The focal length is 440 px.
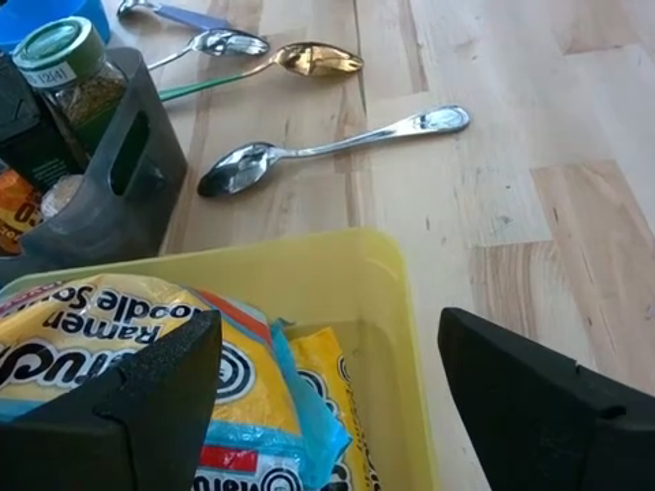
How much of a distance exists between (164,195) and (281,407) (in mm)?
197

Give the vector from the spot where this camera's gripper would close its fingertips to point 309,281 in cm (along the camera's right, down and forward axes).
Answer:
(-1.0, -0.4, 8.6)

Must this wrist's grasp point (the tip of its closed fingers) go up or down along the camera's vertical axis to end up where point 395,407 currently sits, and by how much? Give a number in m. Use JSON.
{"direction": "down", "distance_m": 0.052}

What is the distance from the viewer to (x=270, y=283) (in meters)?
0.20

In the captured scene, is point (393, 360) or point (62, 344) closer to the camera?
point (62, 344)

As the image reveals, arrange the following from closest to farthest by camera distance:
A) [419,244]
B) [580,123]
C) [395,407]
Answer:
[395,407] → [419,244] → [580,123]

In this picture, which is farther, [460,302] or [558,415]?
[460,302]

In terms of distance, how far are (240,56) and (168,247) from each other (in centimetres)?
19.3

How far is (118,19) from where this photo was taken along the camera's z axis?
459mm

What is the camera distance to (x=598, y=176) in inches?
9.79

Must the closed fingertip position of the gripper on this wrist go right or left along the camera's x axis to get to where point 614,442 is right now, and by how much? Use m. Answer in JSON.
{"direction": "right", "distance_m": 0.036}

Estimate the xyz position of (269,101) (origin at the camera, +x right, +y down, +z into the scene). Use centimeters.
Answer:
(-4.5, -11.0, 33.5)

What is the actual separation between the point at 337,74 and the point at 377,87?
0.04 metres

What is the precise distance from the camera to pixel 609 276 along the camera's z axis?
21.8 centimetres

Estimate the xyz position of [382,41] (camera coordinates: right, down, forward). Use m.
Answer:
(0.042, -0.159, 0.350)

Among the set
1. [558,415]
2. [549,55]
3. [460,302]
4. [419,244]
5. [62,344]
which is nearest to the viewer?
[558,415]

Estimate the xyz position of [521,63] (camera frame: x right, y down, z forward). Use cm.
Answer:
(13.0, -12.2, 30.8)

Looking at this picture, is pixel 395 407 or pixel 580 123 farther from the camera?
pixel 580 123

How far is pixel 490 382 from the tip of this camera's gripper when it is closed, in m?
0.04

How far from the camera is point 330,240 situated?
7.02 inches

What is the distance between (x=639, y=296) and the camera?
21.0 centimetres

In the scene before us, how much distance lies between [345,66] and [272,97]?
0.196ft

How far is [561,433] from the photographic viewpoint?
0.07 m

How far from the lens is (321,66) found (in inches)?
13.07

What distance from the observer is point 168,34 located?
421mm

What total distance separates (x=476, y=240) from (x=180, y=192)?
0.19m
